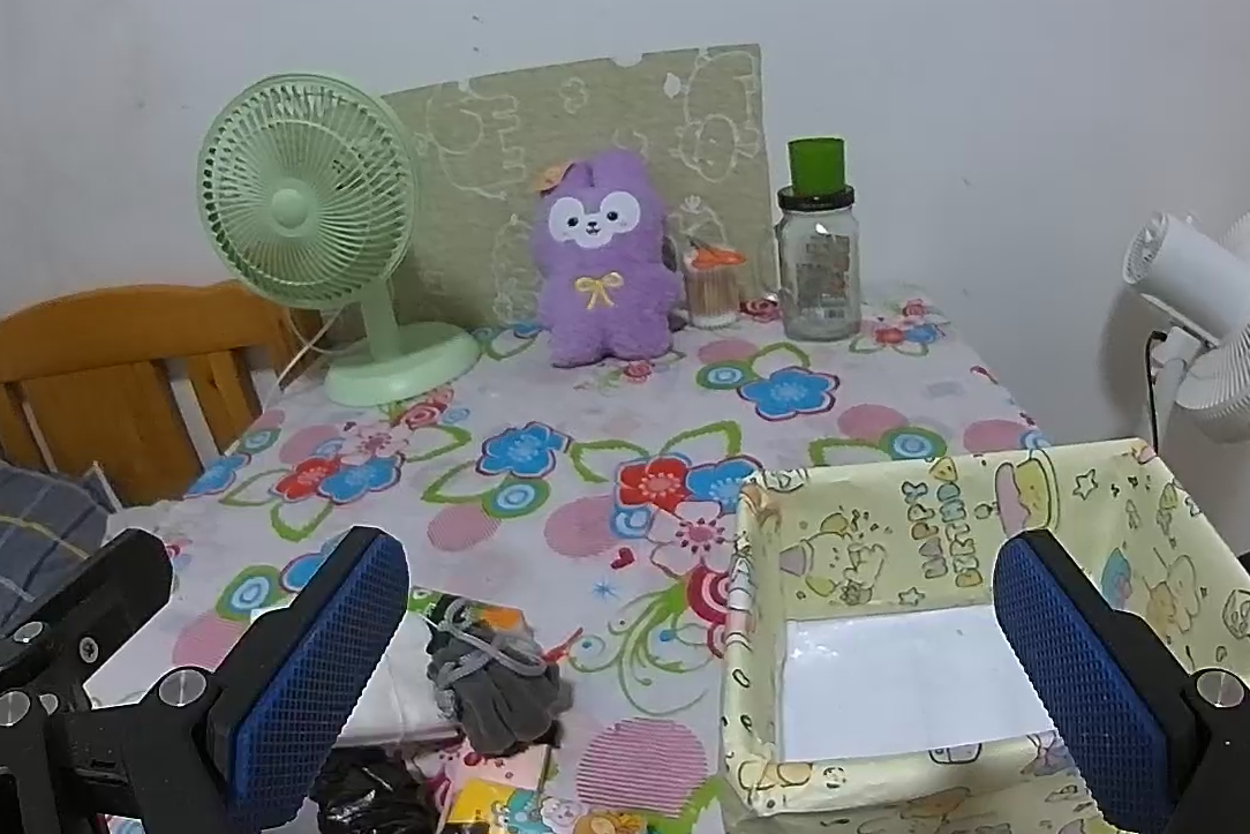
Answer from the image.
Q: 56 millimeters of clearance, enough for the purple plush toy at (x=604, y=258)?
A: nope
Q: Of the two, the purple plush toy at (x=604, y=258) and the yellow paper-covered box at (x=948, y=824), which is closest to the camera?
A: Looking at the purple plush toy at (x=604, y=258) and the yellow paper-covered box at (x=948, y=824), what sits nearer the lens is the yellow paper-covered box.
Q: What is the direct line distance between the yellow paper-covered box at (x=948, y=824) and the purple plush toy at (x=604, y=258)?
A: The estimated distance from the purple plush toy at (x=604, y=258) to the yellow paper-covered box at (x=948, y=824) is 57.1 centimeters.
